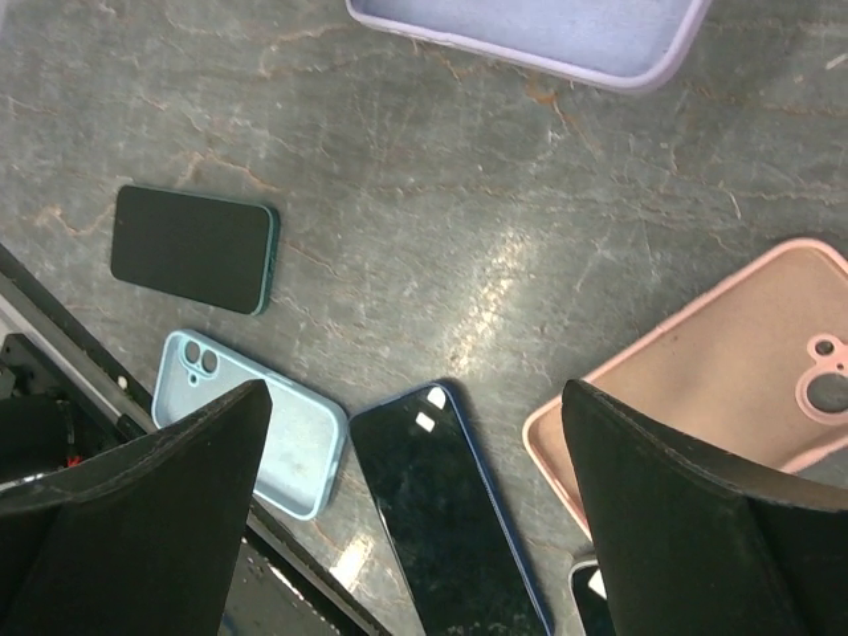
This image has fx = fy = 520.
Q: Still short of the pink case near x=725, y=370 after the jaws advance 2 centimeters straight ahead?
A: Yes.
Q: Would lining up on the pink case near x=725, y=370 mean heading right?
A: Yes.
Q: Guess how far the light blue case near x=308, y=431 is from the lens. I need it in centimeters.
A: 31.7 centimeters.
Q: Please say if the blue-edged phone near x=467, y=570 is on the left or right of the tool.
A: Right.
Q: Find the left/right offset of the light blue case near x=308, y=431 relative to the tips of the gripper. I need it in centimeters.
A: 6.7 centimeters left.
